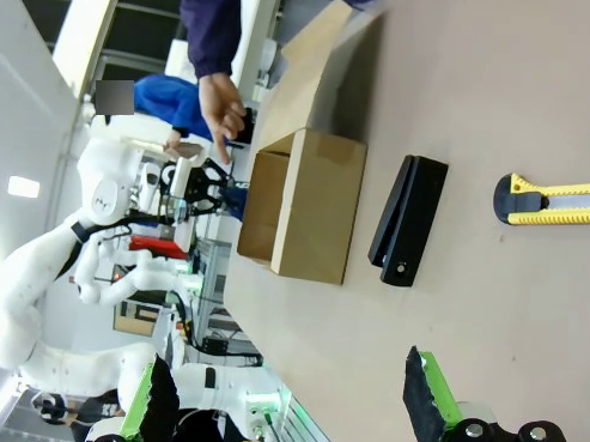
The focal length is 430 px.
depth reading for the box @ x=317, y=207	0.525 meters
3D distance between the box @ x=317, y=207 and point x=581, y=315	0.344 meters
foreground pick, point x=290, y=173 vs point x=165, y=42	point x=290, y=173
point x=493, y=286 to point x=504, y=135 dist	0.120 meters
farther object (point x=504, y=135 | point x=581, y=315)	point x=504, y=135
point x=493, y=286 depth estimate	0.304 meters
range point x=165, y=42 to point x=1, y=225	3.756 meters
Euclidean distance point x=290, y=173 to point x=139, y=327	3.052 meters
